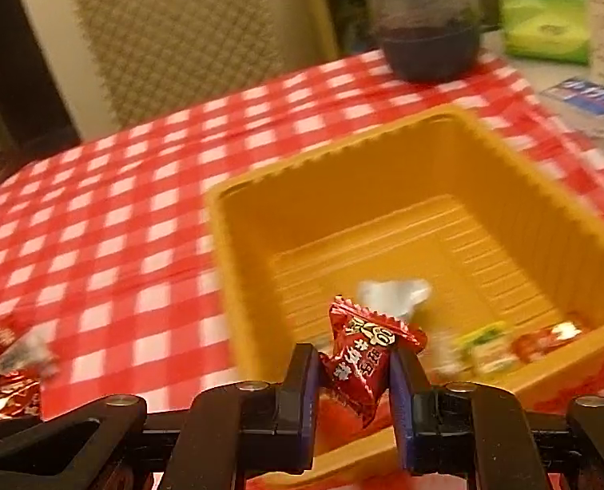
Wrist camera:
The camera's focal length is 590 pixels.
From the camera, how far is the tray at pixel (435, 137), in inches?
approximately 18 in
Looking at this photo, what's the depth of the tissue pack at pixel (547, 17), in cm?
approximately 61 cm
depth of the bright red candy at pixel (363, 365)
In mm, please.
approximately 136 mm
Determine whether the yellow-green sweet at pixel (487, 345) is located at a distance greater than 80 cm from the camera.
no
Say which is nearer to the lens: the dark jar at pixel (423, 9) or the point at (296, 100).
the dark jar at pixel (423, 9)
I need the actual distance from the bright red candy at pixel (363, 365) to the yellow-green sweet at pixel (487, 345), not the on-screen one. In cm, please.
approximately 21 cm
